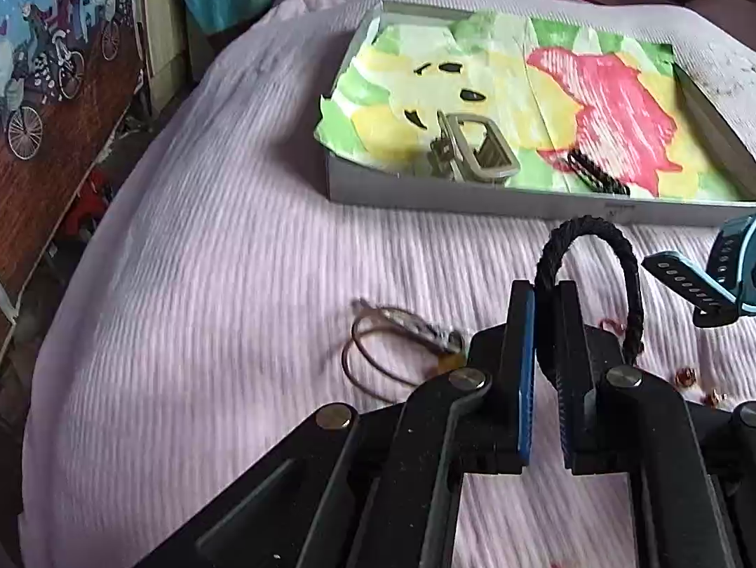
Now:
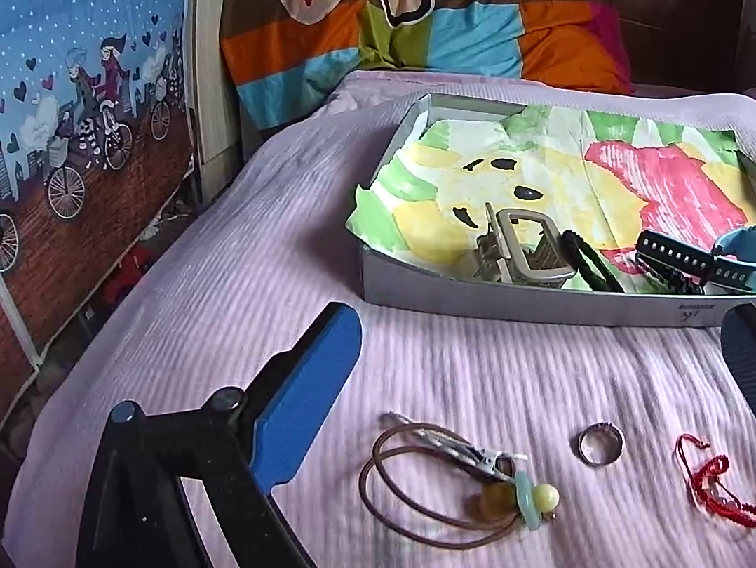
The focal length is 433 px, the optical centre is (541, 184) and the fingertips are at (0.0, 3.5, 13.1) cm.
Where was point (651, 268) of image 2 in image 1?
[583, 167]
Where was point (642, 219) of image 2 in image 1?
[577, 122]
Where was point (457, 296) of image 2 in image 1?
[411, 193]
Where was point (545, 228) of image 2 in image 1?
[489, 129]
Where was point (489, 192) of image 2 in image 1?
[437, 94]
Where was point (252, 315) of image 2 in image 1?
[237, 223]
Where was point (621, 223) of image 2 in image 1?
[557, 124]
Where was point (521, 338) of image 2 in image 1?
[467, 230]
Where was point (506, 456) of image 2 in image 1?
[457, 332]
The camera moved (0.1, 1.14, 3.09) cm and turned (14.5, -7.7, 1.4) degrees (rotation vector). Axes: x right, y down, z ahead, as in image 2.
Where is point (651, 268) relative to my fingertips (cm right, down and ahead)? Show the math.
Match in image 1: (583, 167)
Lens distortion: too large to triangulate
Depth by eye ≈ 28.1 cm
Right of the camera ≈ 7.4 cm
Down from the camera ≈ 5.7 cm
From the fingertips = (right, down, depth) - fingertips = (7.4, 5.7, 28.1) - (0.0, 3.5, 13.1) = (7.4, 2.2, 15.0) cm
Between the fingers? no
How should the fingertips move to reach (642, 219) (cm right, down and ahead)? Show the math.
Match in image 1: (577, 122)
Lens distortion: too large to triangulate
Depth by eye ≈ 34.1 cm
Right of the camera ≈ 8.1 cm
Down from the camera ≈ 2.8 cm
From the fingertips = (right, down, depth) - fingertips = (8.1, 2.8, 34.1) - (0.0, 3.5, 13.1) = (8.1, -0.7, 21.0) cm
Between the fingers? no
